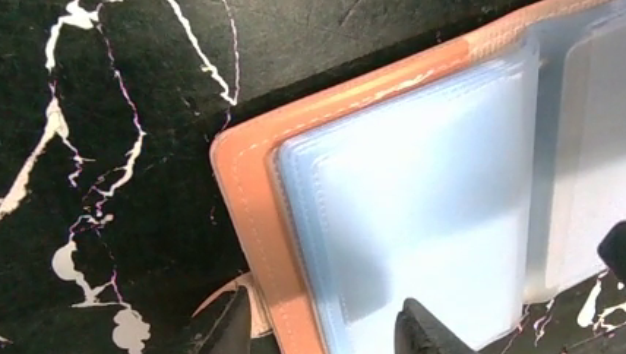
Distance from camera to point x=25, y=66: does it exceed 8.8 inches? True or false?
False
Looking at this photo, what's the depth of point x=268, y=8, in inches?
Its depth is about 4.6 inches.
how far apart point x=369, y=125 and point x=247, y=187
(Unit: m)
It comes to 0.028 meters.
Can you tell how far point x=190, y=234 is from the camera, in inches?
5.4 inches or so.
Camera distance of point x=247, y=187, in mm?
That's 129 millimeters.
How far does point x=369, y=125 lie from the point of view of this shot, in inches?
The depth is 5.2 inches.
